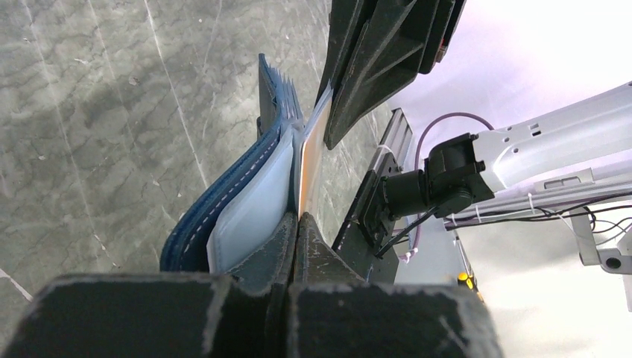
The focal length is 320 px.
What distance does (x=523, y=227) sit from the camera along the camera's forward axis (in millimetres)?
932

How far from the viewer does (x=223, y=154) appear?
0.845ft

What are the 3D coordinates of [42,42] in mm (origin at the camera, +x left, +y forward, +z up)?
(147, 172, 74)

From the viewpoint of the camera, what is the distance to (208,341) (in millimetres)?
32

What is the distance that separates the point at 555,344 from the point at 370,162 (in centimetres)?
114.9

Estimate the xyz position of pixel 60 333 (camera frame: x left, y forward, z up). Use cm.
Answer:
(2.4, 3.0, -1.5)

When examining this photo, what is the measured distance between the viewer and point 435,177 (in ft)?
1.364

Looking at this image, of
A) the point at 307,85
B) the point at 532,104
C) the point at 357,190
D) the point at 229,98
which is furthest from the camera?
the point at 532,104

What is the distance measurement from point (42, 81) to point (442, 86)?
64.7 centimetres

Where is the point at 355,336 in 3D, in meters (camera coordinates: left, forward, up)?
(-0.004, 0.030, -0.015)

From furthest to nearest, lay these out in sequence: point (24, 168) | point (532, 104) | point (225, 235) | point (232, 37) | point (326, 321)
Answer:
point (532, 104) > point (232, 37) > point (24, 168) > point (225, 235) > point (326, 321)

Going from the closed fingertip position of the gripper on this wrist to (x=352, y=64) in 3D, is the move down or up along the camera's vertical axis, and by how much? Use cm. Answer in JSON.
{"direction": "up", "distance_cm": 7.5}

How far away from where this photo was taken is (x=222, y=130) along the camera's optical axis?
0.262 meters

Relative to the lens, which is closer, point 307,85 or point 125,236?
point 125,236

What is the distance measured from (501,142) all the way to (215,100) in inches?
12.66

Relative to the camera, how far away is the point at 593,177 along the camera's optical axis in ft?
2.144

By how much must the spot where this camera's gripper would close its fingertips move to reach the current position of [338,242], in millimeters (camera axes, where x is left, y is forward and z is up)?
(-33, 218, -52)

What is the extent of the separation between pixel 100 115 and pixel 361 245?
30.7 centimetres

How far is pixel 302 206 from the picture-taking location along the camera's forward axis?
13.8cm

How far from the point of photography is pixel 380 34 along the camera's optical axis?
15.4 centimetres

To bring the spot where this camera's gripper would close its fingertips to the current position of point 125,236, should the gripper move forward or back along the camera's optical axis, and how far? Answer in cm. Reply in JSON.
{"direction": "forward", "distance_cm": 3.2}

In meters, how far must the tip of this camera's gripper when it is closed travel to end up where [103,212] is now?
0.113

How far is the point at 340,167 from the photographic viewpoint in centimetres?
41.1

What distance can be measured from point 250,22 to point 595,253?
835 mm

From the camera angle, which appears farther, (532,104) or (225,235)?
(532,104)

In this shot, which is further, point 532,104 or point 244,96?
point 532,104

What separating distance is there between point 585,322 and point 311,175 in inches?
51.84
